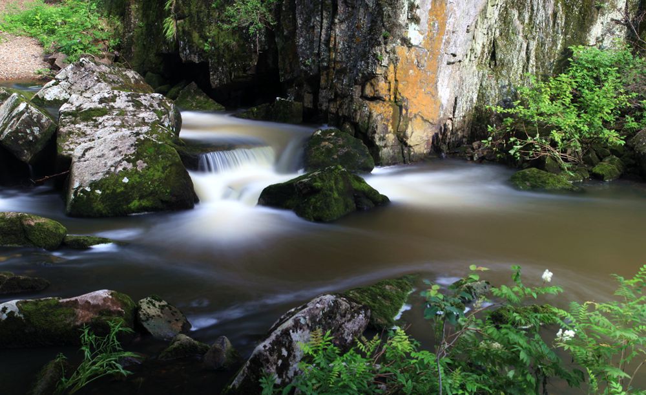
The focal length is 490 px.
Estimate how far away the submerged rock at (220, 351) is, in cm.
354.1
